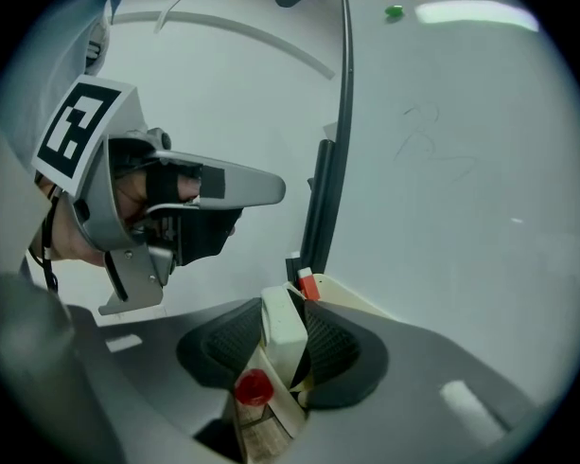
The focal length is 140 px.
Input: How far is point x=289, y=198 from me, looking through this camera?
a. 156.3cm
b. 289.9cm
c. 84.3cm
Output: c
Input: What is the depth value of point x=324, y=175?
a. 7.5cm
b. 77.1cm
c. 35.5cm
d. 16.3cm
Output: d
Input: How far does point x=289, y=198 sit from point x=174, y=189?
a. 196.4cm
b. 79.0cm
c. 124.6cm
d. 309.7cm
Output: b
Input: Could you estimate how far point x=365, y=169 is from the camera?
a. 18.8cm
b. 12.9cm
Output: b
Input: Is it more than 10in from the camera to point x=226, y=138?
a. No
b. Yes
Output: b
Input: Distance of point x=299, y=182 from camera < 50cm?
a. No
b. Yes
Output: a
